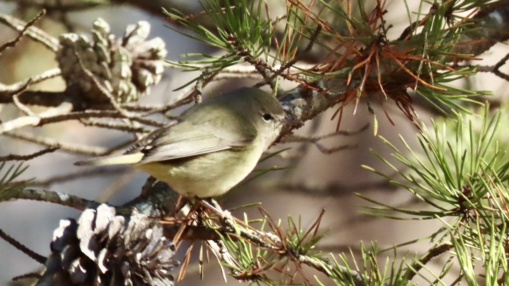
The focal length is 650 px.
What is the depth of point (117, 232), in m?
0.27
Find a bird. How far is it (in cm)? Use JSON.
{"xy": [209, 144], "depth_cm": 36.6}
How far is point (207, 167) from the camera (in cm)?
35.8
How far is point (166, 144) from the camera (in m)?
0.35
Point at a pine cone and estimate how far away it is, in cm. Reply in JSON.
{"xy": [109, 252], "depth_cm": 27.1}
